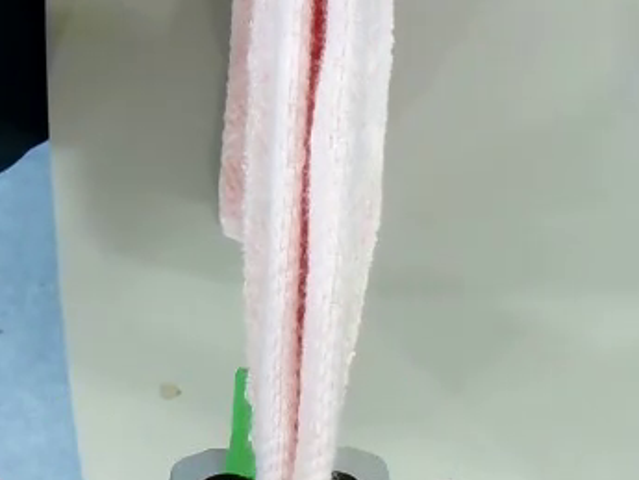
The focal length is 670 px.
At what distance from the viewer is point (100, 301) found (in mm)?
578

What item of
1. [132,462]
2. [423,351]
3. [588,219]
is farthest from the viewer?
[132,462]

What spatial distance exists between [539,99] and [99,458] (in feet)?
1.721

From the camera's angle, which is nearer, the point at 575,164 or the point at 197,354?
the point at 575,164

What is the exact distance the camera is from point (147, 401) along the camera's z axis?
59.8 centimetres

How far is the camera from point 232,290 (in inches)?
22.07

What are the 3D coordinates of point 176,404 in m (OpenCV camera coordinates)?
(-0.130, 0.152, 0.596)

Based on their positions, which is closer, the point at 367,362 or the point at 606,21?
the point at 606,21

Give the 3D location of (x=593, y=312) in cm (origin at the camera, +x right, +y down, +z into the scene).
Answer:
(23.1, 6.1, 53.3)

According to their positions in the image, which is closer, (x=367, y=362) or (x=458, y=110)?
(x=458, y=110)

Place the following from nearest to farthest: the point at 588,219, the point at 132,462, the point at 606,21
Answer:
the point at 606,21 → the point at 588,219 → the point at 132,462

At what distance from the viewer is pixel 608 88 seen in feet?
1.599

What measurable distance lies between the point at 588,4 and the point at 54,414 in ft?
5.339

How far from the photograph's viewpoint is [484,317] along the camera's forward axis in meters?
0.543

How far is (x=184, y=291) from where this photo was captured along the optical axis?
0.567 m

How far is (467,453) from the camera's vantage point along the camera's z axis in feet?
1.888

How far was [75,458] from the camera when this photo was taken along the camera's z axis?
1685 mm

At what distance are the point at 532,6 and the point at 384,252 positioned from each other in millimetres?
228

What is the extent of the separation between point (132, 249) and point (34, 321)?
1.189m

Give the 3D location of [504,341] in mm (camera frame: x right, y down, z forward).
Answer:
(156, 85, 547)

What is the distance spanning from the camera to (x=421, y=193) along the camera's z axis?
0.525m

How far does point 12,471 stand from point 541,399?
1680 mm

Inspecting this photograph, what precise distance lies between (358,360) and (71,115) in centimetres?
32.2
